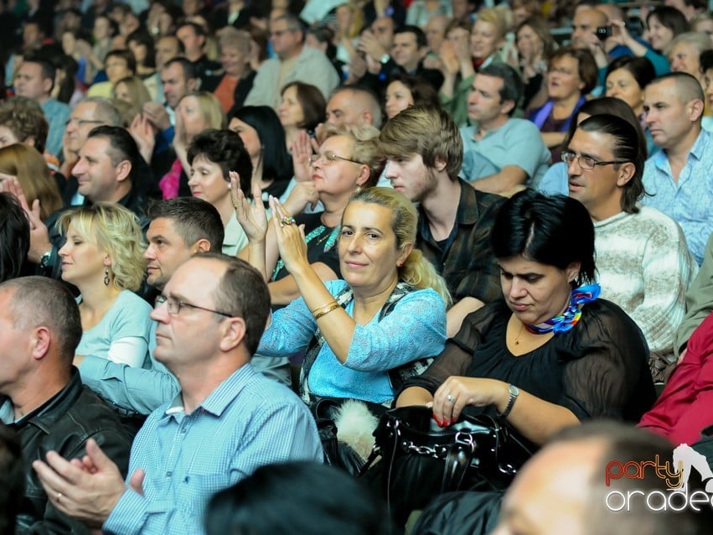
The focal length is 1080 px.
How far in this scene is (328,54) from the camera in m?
8.42

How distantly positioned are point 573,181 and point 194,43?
575 cm

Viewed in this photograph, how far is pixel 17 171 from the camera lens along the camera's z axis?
5224mm

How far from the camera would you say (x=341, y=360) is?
123 inches

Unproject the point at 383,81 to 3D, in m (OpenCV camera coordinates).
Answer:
(0.19, -1.29, 7.52)

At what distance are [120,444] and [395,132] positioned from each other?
1.85m

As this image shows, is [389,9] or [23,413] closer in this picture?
[23,413]

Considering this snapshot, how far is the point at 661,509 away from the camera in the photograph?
1395mm

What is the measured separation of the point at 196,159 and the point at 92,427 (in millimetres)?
2342

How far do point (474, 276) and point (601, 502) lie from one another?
236cm

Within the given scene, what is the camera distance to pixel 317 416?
3286 millimetres

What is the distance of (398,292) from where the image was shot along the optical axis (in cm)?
342

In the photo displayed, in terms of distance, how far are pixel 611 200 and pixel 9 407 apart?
2.25 m

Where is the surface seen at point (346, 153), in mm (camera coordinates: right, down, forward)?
(-42, -478, 4515)

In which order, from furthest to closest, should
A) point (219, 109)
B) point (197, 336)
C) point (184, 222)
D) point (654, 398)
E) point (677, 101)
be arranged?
point (219, 109) → point (677, 101) → point (184, 222) → point (654, 398) → point (197, 336)

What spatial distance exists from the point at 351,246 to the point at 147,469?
1064mm

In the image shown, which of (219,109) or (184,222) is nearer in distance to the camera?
(184,222)

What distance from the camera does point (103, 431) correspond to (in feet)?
9.00

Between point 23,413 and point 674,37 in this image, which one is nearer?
point 23,413

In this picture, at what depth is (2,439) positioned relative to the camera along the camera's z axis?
6.70 feet

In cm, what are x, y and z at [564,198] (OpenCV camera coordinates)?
(58, -19, 304)

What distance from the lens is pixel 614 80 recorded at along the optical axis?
19.1ft

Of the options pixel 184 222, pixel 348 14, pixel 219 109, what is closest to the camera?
pixel 184 222
